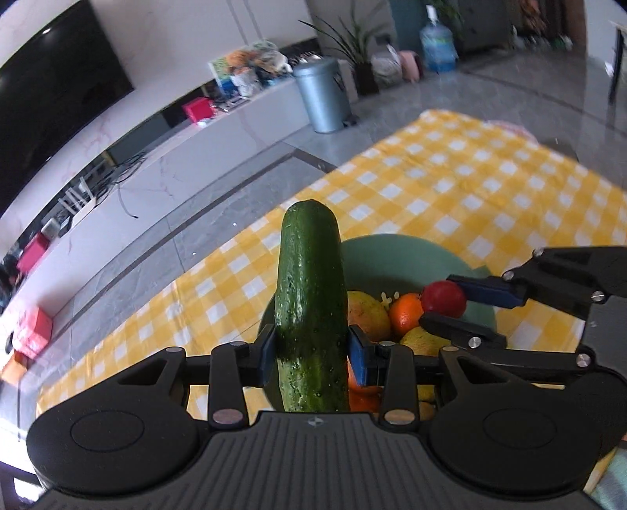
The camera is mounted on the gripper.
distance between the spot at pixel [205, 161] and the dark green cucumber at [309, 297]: 151.5 cm.
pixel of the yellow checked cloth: [450, 184]
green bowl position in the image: [395, 251]
